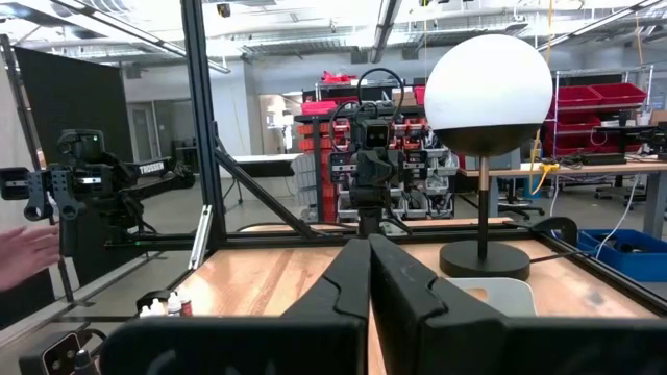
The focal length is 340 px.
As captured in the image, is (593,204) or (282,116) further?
(282,116)

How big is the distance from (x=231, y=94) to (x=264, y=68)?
0.625 m

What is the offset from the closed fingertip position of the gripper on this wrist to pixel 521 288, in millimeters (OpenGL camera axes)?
(195, -91, -260)

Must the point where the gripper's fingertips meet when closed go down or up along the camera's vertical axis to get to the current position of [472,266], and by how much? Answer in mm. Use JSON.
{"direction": "down", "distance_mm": 111}

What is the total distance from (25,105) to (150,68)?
329.0cm

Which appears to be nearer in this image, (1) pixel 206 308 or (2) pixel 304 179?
(1) pixel 206 308

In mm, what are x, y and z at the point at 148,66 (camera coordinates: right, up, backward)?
(-2736, 1801, -4912)

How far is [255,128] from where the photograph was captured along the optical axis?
516.6 cm

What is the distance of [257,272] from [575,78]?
5477 mm

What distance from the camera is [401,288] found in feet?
0.232

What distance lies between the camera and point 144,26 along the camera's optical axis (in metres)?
4.459

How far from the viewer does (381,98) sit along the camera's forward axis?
8.011 feet

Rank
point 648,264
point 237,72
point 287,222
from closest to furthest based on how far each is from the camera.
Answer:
point 287,222 < point 648,264 < point 237,72

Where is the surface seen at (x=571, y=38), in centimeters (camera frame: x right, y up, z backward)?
(330.5, 211.1, -467.5)

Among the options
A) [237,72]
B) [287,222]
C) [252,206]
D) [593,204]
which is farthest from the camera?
[237,72]

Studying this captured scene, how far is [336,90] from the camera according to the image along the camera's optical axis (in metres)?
3.471

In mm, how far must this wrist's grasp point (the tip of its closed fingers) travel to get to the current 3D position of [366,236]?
667

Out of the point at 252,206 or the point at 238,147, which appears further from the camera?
the point at 238,147

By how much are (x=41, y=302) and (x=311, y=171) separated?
2.018m

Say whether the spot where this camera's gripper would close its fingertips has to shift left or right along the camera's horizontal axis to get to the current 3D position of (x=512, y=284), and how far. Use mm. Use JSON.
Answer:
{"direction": "right", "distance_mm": 188}

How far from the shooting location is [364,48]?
4.899 m

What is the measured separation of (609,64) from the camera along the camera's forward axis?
15.236 ft

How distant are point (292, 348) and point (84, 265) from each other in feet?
10.186

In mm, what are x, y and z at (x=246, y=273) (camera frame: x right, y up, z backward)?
(-170, -162, -647)

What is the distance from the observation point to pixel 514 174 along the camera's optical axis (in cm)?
218.2

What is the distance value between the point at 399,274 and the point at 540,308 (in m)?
0.505

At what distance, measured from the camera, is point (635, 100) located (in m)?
3.676
